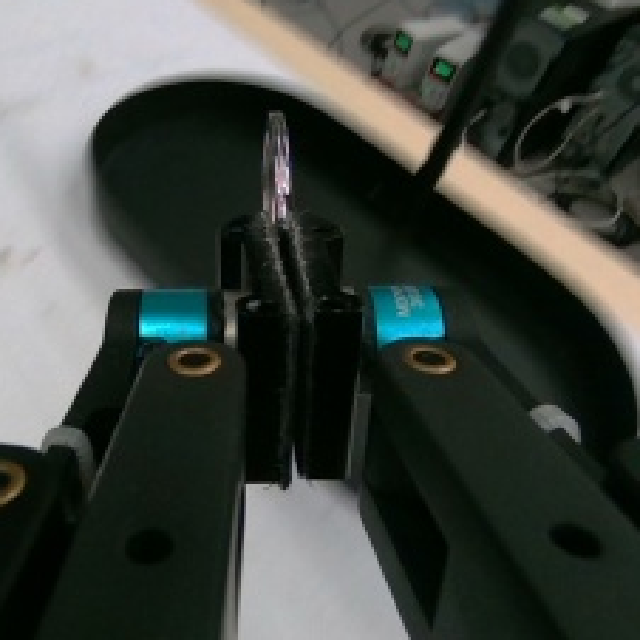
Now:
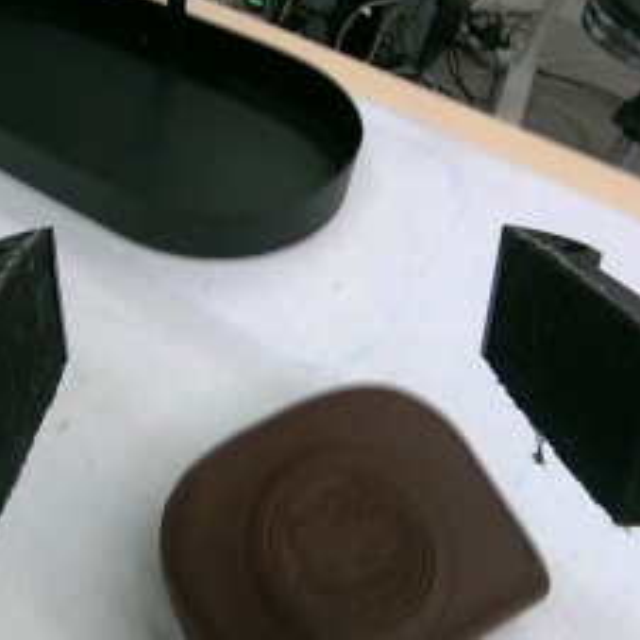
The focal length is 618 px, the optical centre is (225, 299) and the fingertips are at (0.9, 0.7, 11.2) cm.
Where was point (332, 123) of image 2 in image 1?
[585, 362]
